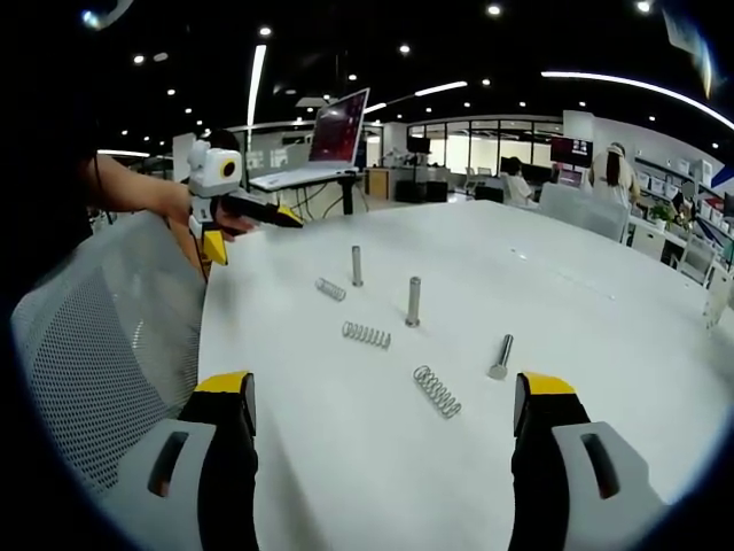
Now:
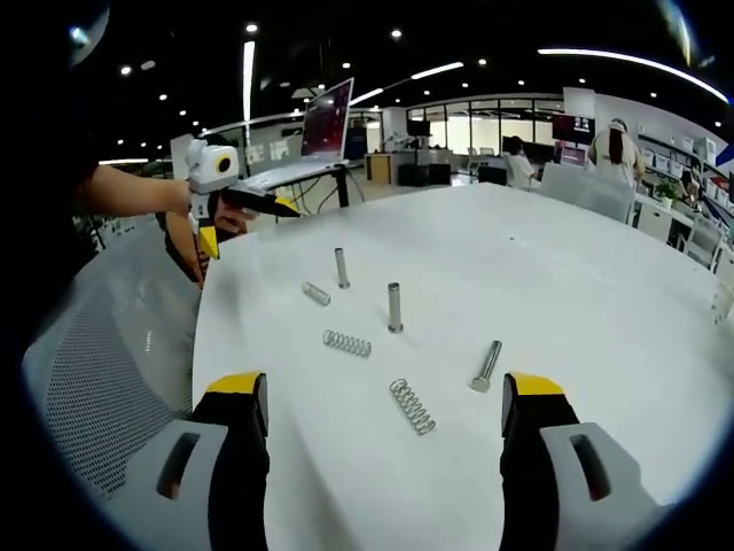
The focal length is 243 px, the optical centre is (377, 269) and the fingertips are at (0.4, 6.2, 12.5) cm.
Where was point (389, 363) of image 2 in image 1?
[408, 353]
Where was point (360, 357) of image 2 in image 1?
[380, 348]
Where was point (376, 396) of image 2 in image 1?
[398, 384]
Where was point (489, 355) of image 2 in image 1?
[503, 346]
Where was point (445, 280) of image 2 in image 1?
[455, 283]
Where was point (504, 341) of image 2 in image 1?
[513, 335]
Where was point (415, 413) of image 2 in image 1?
[441, 398]
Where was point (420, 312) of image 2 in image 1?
[434, 309]
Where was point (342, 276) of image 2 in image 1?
[356, 274]
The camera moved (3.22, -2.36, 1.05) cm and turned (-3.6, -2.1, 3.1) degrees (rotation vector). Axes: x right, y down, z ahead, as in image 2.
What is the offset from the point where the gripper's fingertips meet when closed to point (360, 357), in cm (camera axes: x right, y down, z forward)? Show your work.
In image 1: (380, 348)
Lens distortion: small
With the camera's turn undone = (380, 348) rotated by (3.6, 2.1, -3.1) degrees = (393, 331)
Shift in x = 393 - 360 = 33 px
Pixels from centre = 393 - 377 = 16 px
Depth = (focal length × move right - pixels from centre × move ahead) / shift = (243 × 3.22 - 16 × 1.05) / 33 = (782.46 - 16.8) / 33 = 765.66 / 33 = 23.2 cm
Right of the camera ≈ -1.7 cm
Down from the camera ≈ 8.8 cm
From the fingertips = (right, down, depth) - fingertips = (-1.7, 8.8, 23.2) - (0.4, 6.2, 12.5) = (-2.1, 2.6, 10.7) cm
Would closing now pinch that exact spot? no
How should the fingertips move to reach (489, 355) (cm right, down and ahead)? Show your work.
In image 1: (503, 346)
Lens distortion: significant, but it mostly cancels in the depth
With the camera's turn undone = (503, 346) rotated by (3.6, 2.1, -3.1) degrees = (516, 324)
Shift in y = 324 - 355 = -31 px
Pixels from centre = 324 - 269 = 55 px
Depth = (focal length × move down - pixels from centre × move ahead) / shift = (243 × (-2.36) - 55 × 1.05) / (-31) = (-573.48 - 57.75) / (-31) = -631.23 / (-31) = 20.4 cm
Right of the camera ≈ 10.6 cm
Down from the camera ≈ 8.2 cm
From the fingertips = (right, down, depth) - fingertips = (10.6, 8.2, 20.4) - (0.4, 6.2, 12.5) = (10.2, 2.0, 7.9) cm
Would closing now pinch that exact spot? no
